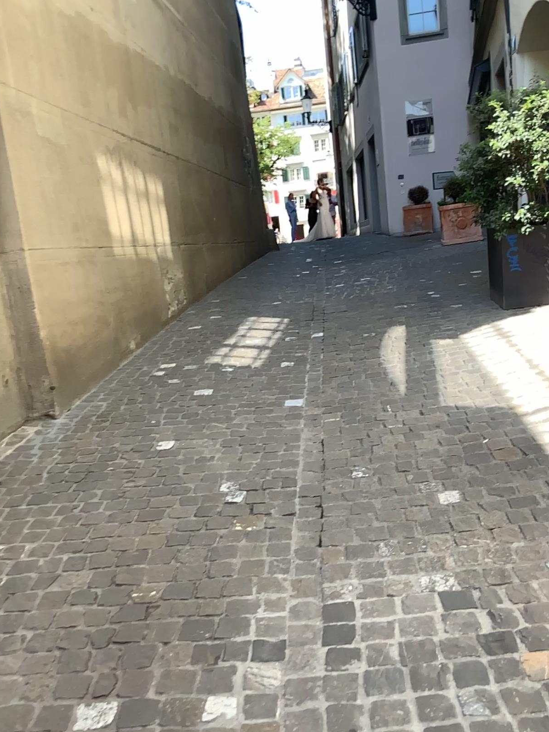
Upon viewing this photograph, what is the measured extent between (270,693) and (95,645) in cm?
58

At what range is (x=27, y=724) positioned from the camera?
189 cm

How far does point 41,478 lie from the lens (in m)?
3.43

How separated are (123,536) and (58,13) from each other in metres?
3.77

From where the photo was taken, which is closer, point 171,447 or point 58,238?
point 171,447

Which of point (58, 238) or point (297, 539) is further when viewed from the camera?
point (58, 238)

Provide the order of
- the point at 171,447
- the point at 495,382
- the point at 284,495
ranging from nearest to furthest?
the point at 284,495 → the point at 171,447 → the point at 495,382

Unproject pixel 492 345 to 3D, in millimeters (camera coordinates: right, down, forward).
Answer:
(1369, -131, 4551)

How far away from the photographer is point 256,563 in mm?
2542

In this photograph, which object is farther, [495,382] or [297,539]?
[495,382]

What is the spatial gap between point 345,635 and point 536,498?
0.99 m

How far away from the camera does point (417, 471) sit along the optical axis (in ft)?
10.1

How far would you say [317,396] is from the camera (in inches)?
165

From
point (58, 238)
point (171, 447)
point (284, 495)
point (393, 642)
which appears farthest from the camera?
point (58, 238)

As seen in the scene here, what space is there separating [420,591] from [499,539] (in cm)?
39

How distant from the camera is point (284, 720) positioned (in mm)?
1813

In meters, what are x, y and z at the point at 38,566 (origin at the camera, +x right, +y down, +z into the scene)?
(-0.86, 0.73, 2.64)

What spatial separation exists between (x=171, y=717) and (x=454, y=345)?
3.36 m

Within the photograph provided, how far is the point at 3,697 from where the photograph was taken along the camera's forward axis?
200 cm

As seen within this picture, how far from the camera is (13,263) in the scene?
13.2ft

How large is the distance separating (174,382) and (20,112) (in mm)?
1813

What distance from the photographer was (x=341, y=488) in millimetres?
3033

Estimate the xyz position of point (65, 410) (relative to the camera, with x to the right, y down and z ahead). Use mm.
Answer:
(-1252, 265, 4399)
